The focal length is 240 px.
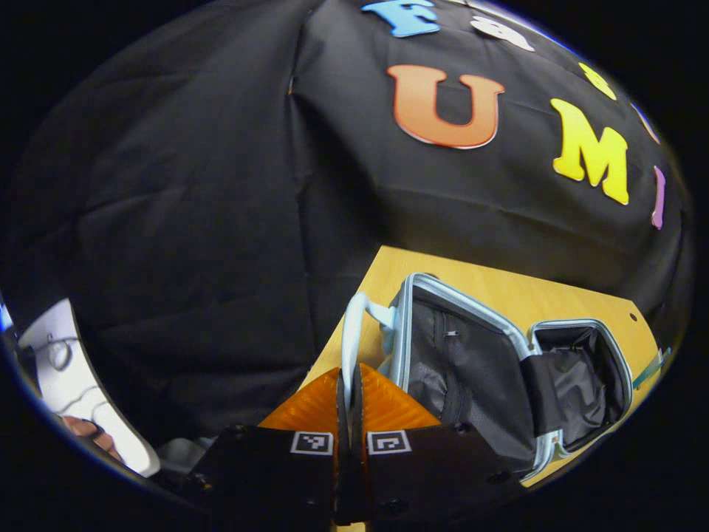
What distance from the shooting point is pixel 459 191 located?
0.513 m

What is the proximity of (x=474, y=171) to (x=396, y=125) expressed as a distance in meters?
0.229

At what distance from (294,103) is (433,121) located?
1.228 ft

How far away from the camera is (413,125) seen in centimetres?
47.1

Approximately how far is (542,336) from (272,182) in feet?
2.284

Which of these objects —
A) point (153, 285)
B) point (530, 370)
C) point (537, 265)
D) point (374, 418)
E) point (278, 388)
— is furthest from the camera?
point (278, 388)

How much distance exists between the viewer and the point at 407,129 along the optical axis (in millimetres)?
480

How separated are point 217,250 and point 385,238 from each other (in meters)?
0.437

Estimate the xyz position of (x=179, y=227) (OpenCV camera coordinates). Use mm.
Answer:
(-392, -99, 418)

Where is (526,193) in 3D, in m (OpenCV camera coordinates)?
(0.433, -0.210, 0.453)

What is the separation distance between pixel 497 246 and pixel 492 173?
216 mm

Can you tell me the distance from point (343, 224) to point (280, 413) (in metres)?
0.602

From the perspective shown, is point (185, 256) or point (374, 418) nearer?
point (374, 418)

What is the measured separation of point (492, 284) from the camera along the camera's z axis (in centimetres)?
49.5

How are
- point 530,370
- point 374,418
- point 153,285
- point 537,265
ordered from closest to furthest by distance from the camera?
point 374,418 < point 530,370 < point 153,285 < point 537,265

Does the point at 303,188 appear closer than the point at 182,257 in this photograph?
No

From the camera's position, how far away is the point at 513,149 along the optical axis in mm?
414

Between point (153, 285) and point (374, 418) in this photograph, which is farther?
point (153, 285)

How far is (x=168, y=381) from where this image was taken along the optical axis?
1.371 ft

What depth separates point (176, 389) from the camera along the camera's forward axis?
431 mm

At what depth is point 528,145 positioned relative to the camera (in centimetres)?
39.2

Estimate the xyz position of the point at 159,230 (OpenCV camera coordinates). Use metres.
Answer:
(-0.427, -0.090, 0.382)

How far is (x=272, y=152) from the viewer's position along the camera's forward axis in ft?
1.724
